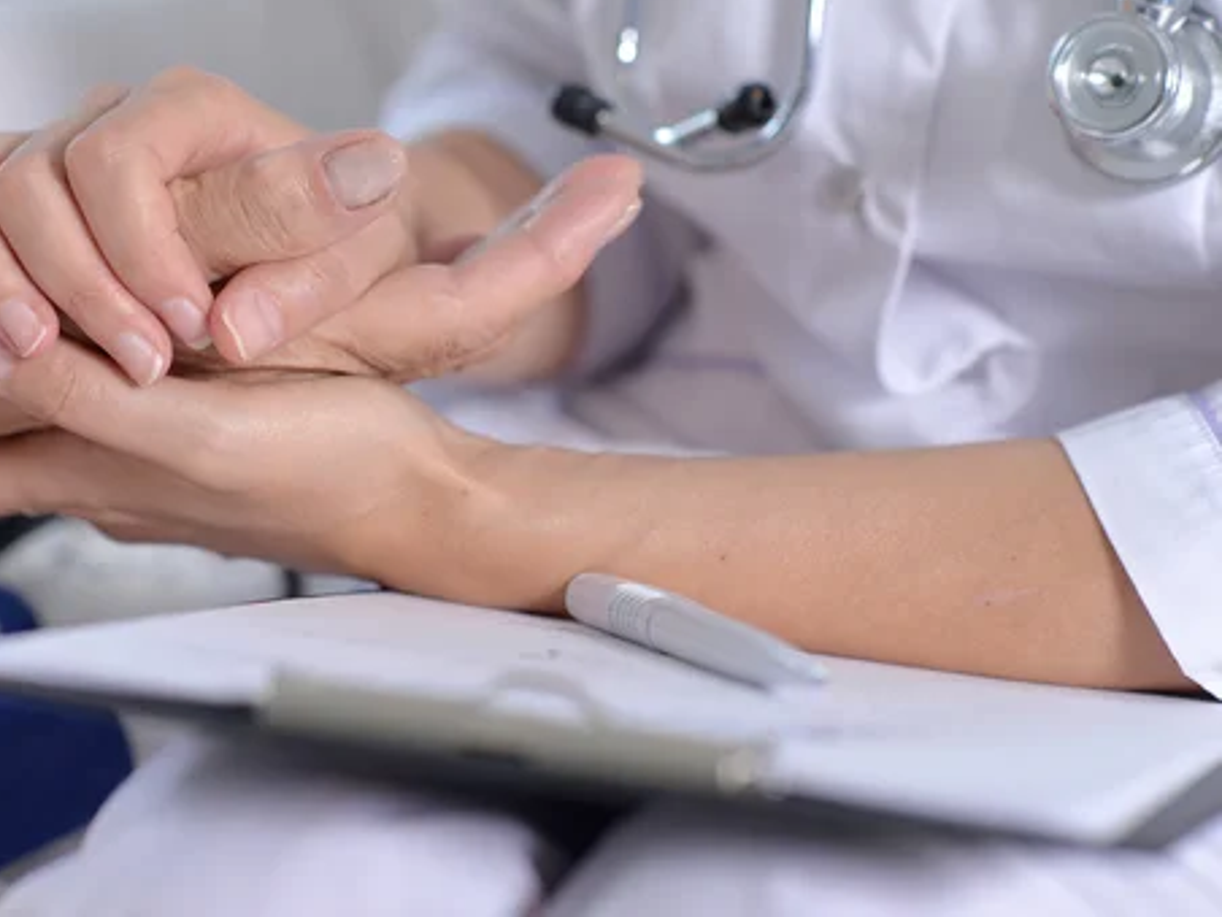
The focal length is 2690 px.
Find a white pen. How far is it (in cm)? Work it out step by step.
Location: (688, 631)
Endpoints: (569, 591), (825, 680)
Apparent size = sqrt((825 - 569)**2 + (680 - 591)**2) = 271 px
True size ~ 6.8 cm
Distance = focal length * true size / apparent size = 2690 * 6.8 / 271 = 67.5 cm
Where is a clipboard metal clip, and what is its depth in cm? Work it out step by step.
Location: (515, 729)
Endpoints: (271, 696), (763, 766)
Apparent size = sqrt((763 - 271)**2 + (766 - 696)**2) = 497 px
True size ~ 11.0 cm
Distance = focal length * true size / apparent size = 2690 * 11.0 / 497 = 59.5 cm
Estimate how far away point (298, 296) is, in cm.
73.7
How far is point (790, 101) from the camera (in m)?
0.82
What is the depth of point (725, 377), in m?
0.92
